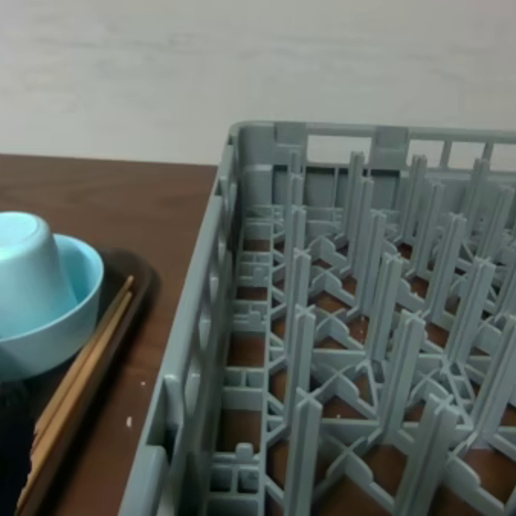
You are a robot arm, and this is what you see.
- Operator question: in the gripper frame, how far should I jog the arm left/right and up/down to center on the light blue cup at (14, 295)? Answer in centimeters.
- The sideways and vertical offset from the gripper's axis to the light blue cup at (14, 295) is 14.4 centimeters to the left and 7.5 centimeters down.
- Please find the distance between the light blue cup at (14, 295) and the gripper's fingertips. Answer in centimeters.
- The fingertips are 23.5 centimeters from the light blue cup at (14, 295).
